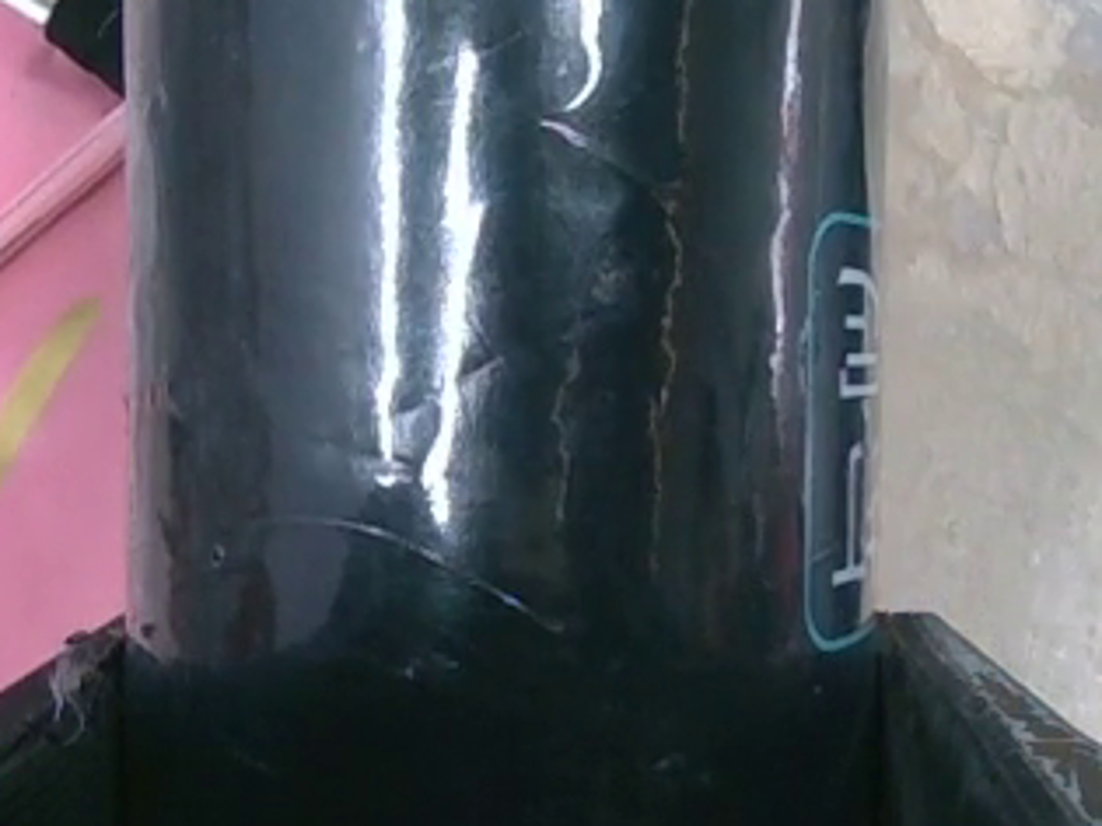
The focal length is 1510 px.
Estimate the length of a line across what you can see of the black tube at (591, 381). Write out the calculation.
Physical size ≈ 5.6 cm
Edges: (138, 378), (869, 384)
Size in pixels = √((869 - 138)² + (384 - 378)²) = 731 px
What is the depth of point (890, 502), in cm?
25.3
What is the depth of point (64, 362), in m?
0.245
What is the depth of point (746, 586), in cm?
10.9
